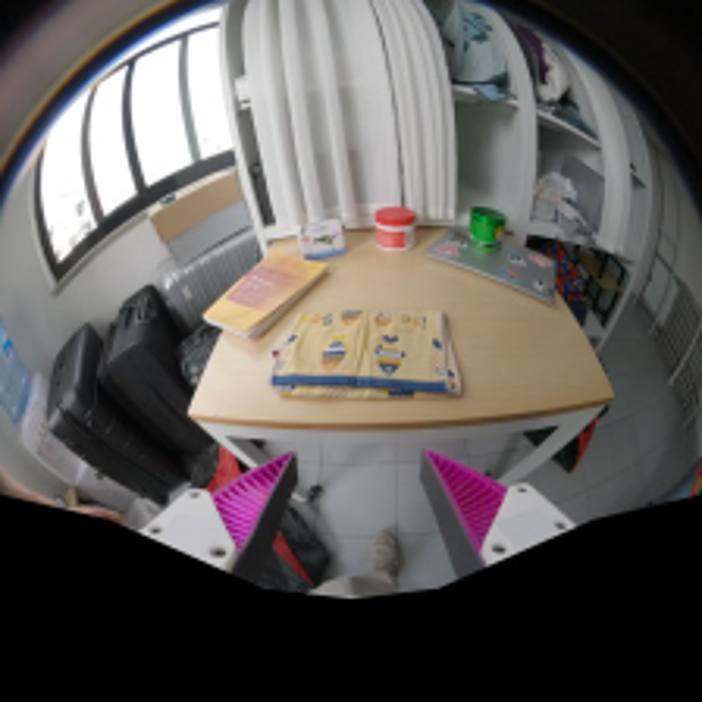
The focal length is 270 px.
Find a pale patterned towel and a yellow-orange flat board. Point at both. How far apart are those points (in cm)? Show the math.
Pale patterned towel: at (368, 352), depth ≈ 40.8 cm
Yellow-orange flat board: at (264, 293), depth ≈ 52.2 cm
Difference across the image ≈ 23.0 cm
Depth difference = 52.2 - 40.8 = 11.4 cm
Distance = √(difference across the image² + depth difference²) = √(23.0² + 11.4²) = 25.7 cm
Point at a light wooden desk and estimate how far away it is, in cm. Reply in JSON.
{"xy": [518, 371], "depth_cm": 35.8}
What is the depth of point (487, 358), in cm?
38.2
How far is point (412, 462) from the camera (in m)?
0.968
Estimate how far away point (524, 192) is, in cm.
56.9
